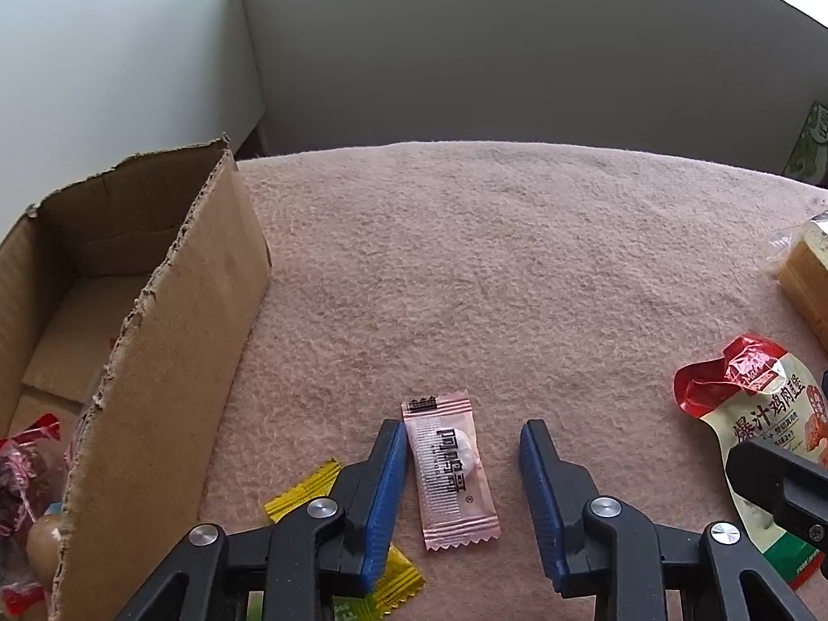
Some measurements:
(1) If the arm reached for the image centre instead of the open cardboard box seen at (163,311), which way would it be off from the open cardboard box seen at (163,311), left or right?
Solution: Right
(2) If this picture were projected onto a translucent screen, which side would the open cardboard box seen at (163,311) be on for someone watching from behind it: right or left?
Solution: Right
